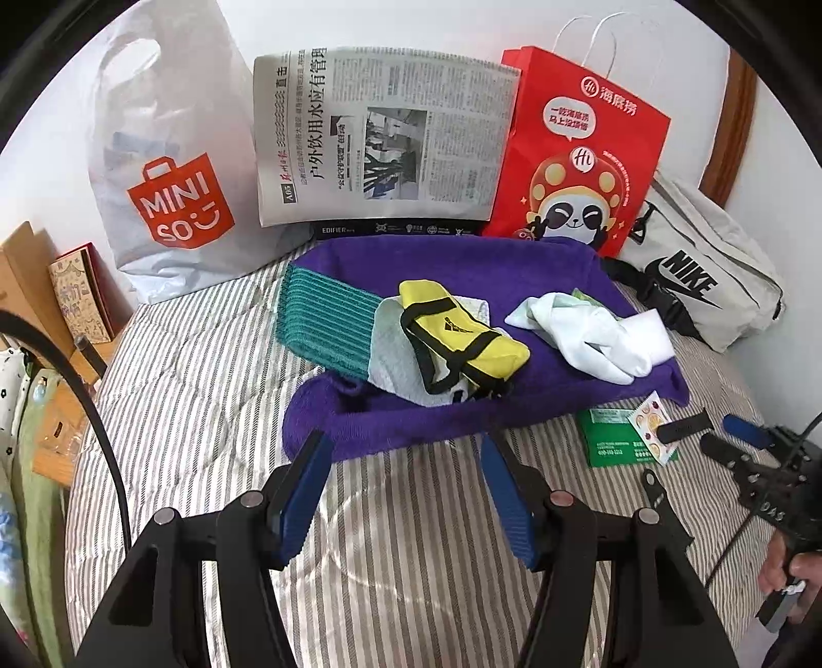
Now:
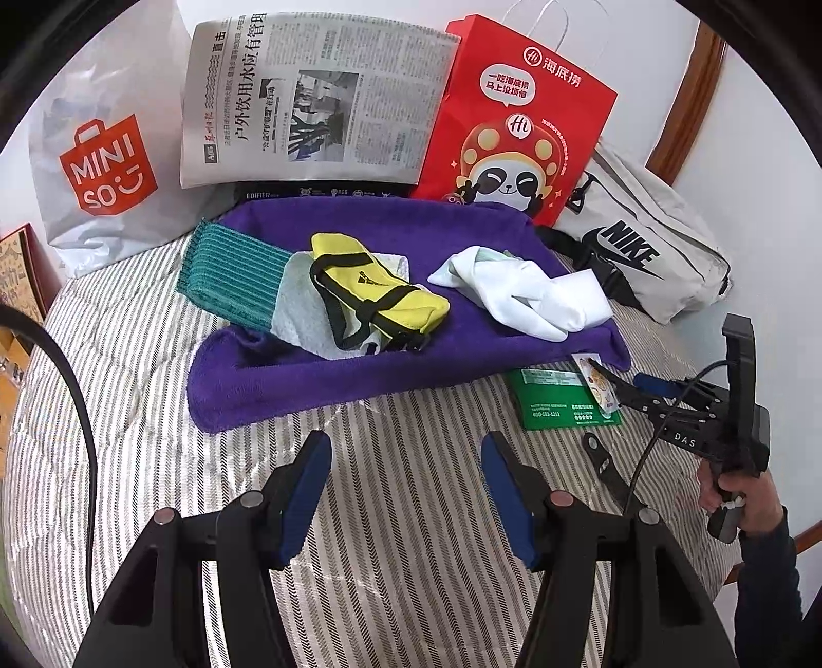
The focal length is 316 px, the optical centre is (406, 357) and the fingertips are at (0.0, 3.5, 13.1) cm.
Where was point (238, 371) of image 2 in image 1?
[337, 417]
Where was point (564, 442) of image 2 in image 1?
[625, 478]
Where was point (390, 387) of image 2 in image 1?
[474, 429]
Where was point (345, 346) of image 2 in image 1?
[434, 390]
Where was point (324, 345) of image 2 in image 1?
[415, 390]
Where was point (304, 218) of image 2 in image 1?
[384, 259]
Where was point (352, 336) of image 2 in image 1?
[440, 382]
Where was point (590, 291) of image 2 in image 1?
[655, 331]
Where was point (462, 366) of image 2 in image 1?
[540, 411]
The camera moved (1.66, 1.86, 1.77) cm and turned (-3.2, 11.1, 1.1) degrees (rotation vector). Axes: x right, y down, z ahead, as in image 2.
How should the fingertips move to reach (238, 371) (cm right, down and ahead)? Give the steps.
Match in image 1: (337, 417)
Lens distortion: too large to triangulate
Depth by eye ≈ 15.2 cm
Right of the camera ≈ -9.0 cm
Down from the camera ≈ 0.8 cm
Offset = (right, down, depth) - fingertips = (-9.0, 0.8, 15.2) - (0.0, 3.5, 13.1) = (-9.0, -2.7, 2.1) cm
Between the fingers? no
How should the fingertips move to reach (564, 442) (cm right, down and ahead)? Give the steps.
Match in image 1: (625, 478)
Lens distortion: too large to triangulate
Depth by eye ≈ 22.1 cm
Right of the camera ≈ 12.5 cm
Down from the camera ≈ 6.7 cm
Offset = (right, down, depth) - fingertips = (12.5, 6.7, 22.1) - (0.0, 3.5, 13.1) = (12.5, 3.2, 9.0) cm
Between the fingers? no
